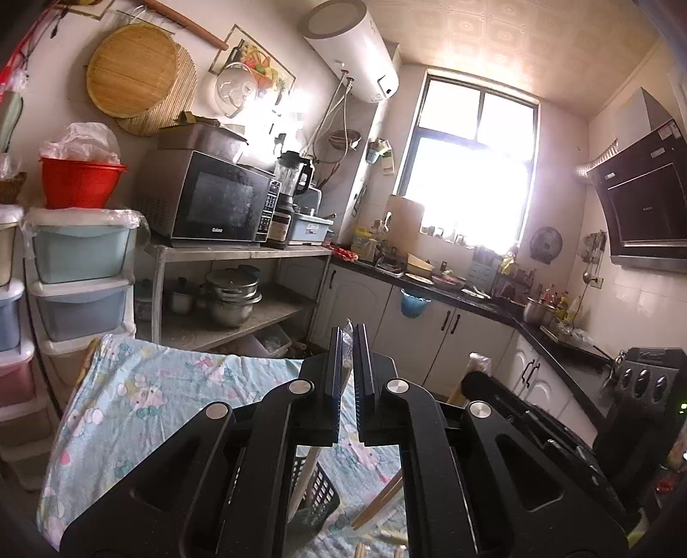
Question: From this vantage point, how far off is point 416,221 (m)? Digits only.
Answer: 2.02

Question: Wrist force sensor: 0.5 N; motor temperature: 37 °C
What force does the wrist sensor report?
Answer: 0.5 N

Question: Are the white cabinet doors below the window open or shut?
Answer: shut

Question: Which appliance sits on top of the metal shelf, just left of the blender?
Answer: a microwave

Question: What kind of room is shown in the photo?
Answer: a kitchen

